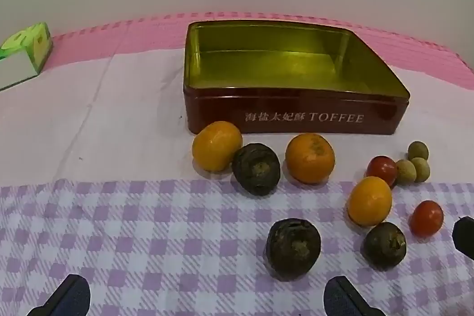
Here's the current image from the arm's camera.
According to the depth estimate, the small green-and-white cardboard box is 33.7 centimeters from the camera.
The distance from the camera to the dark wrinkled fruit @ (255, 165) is 20.4 centimeters.
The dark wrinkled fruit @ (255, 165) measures 3.7 centimeters across.
